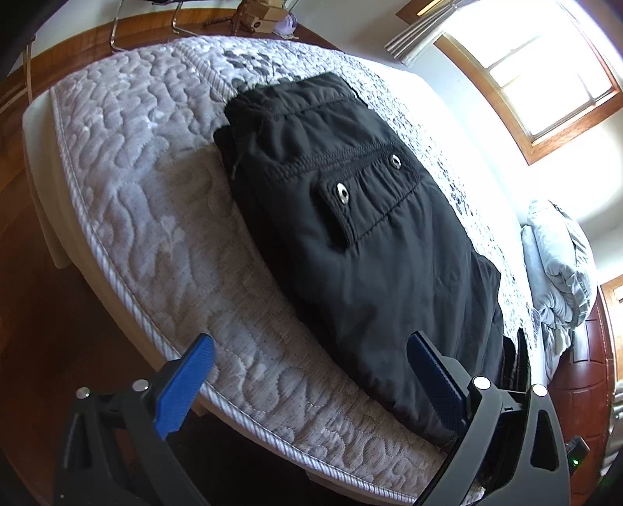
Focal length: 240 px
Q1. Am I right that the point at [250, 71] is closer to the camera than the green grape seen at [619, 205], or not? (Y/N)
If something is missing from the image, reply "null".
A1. null

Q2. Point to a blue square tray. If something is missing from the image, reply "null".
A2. null

